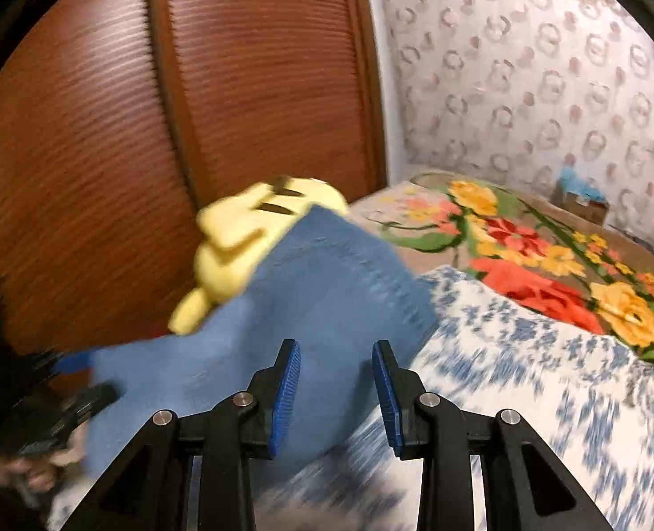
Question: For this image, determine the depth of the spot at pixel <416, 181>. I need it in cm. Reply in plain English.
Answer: I'd estimate 101.7 centimeters.

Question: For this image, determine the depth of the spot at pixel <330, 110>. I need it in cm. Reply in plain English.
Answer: I'd estimate 78.9 centimeters.

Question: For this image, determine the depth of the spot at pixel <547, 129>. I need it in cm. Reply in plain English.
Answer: I'd estimate 107.3 centimeters.

